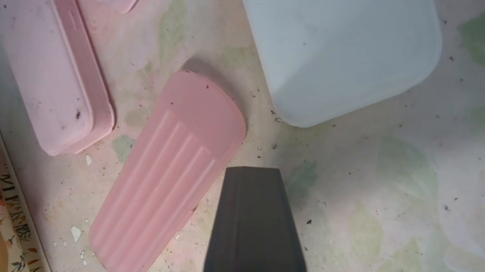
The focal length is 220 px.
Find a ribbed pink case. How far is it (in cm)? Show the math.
Location: (167, 187)
Edge pixels: (129, 154), (202, 198)
Size in pixels = √((202 - 129)² + (198 - 154)²) = 85 px
True size ≈ 7.9 cm
Distance = focal length × true size / size in pixels = 220 × 7.9 / 85 = 20.4 cm
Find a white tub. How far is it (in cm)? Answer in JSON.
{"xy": [339, 36], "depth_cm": 11.8}
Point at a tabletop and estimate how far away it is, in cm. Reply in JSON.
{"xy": [406, 204], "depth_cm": 14.4}
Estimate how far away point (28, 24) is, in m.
0.206
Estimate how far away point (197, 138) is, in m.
0.172
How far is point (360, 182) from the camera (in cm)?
15.2
